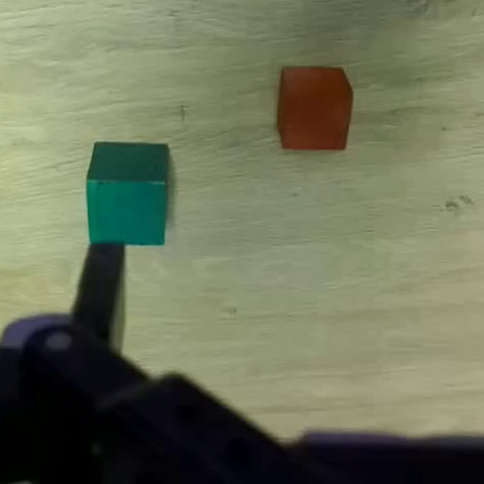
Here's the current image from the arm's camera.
| the green block at <130, 164> est. width | 5.1 cm. |
| required jaw opening for the orange block at <314, 109> | 4.3 cm. |
| the green block at <130, 164> depth (from camera) | 48.0 cm. |
